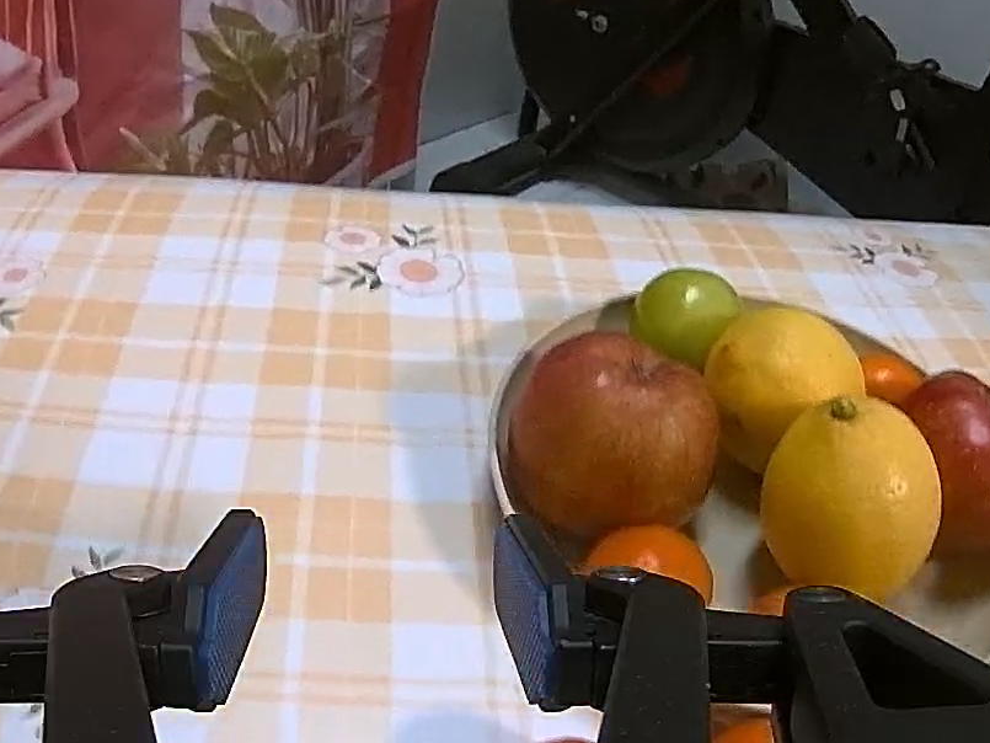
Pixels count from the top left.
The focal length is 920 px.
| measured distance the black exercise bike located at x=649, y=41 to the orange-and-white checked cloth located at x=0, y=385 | 119.7 centimeters |
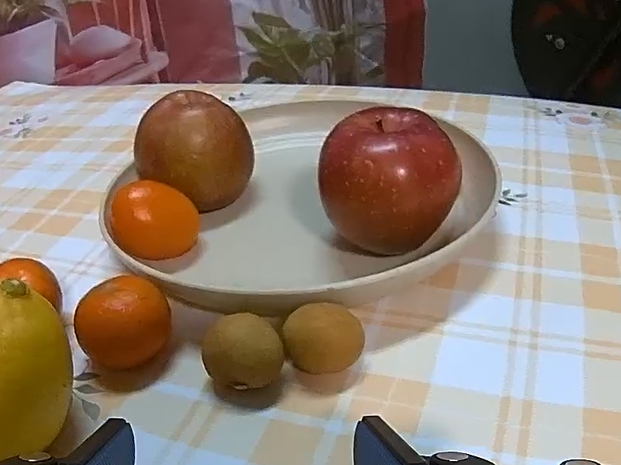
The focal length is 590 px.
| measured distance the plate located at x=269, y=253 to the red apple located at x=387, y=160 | 7.6 centimeters |
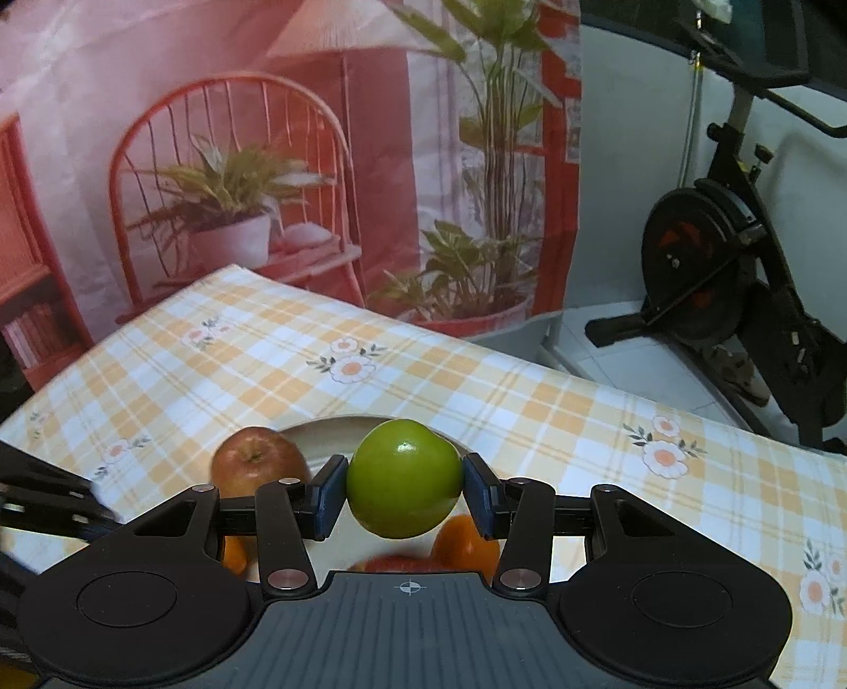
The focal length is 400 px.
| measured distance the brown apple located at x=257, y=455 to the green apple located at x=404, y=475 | 10.7 centimeters |
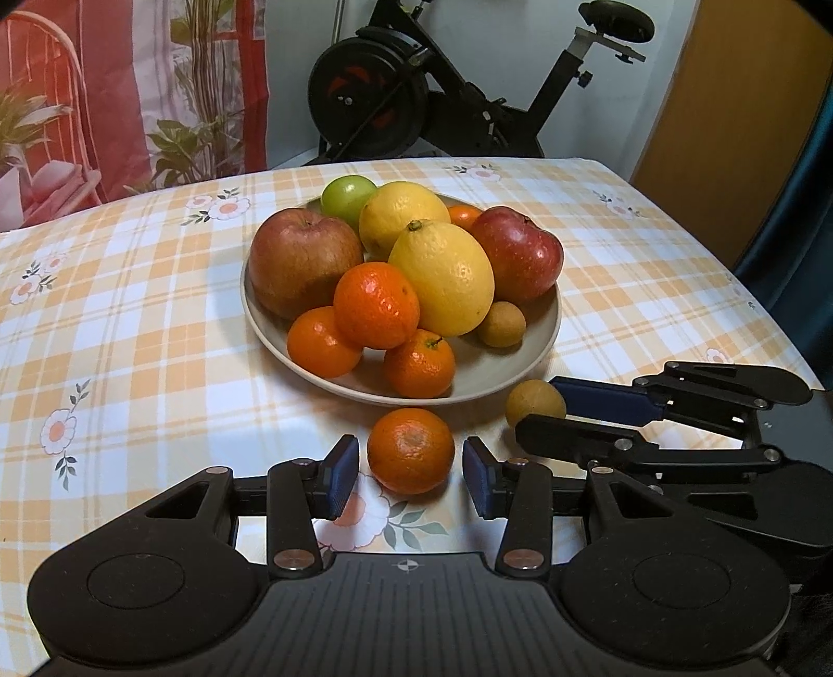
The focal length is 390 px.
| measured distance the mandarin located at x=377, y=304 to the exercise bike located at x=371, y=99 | 122.1 centimeters |
